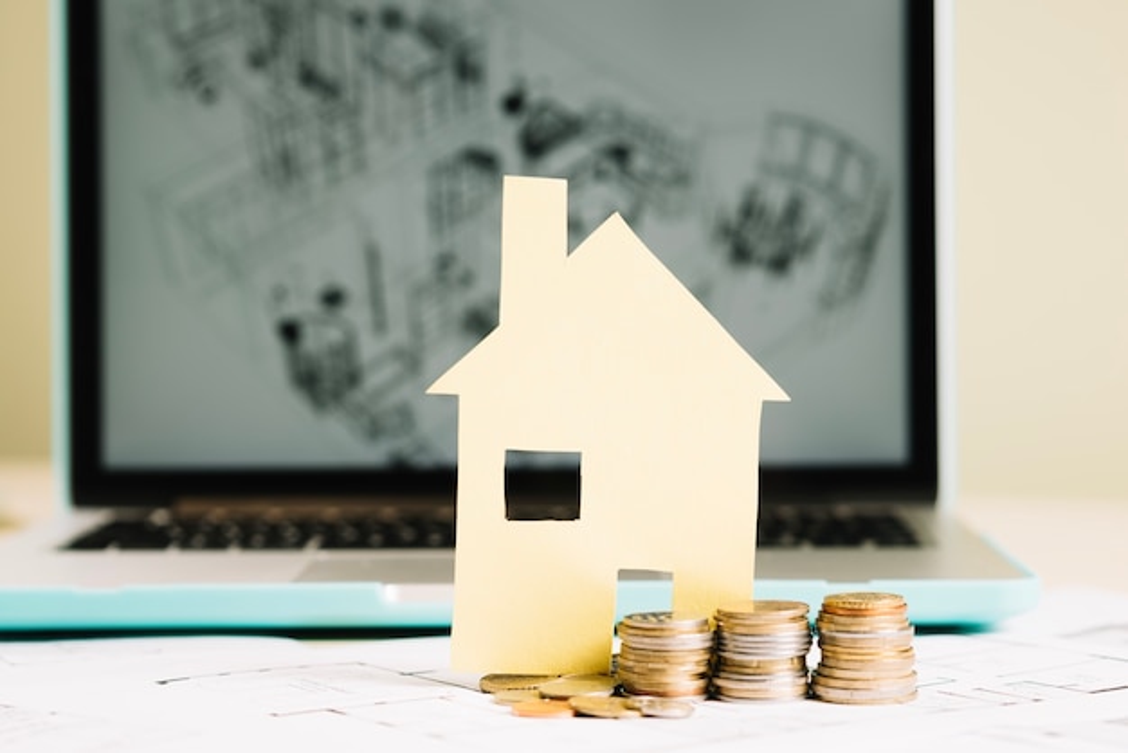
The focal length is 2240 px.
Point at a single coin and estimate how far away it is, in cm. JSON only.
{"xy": [865, 663], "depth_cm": 52.4}
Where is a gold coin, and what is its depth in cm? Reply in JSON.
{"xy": [763, 611], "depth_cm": 52.8}
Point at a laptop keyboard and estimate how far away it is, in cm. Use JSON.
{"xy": [440, 530], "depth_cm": 71.9}
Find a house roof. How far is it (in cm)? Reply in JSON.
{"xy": [611, 326], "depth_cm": 55.6}
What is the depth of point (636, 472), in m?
0.554
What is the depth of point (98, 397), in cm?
80.6
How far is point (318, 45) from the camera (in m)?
0.816
